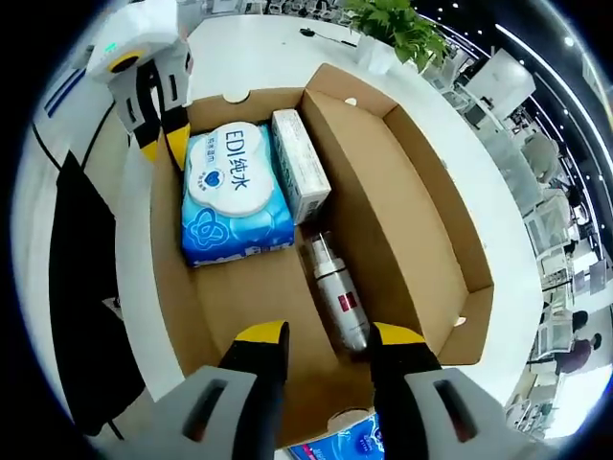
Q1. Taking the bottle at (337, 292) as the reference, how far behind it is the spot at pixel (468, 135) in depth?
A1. About 446 millimetres.

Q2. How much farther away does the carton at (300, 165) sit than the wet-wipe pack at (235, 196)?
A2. About 24 millimetres.

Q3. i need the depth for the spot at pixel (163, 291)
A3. About 92 millimetres.

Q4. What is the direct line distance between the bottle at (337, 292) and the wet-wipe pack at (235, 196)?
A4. About 120 millimetres.

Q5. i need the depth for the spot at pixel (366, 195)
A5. About 148 millimetres.

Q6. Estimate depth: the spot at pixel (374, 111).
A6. About 256 millimetres.

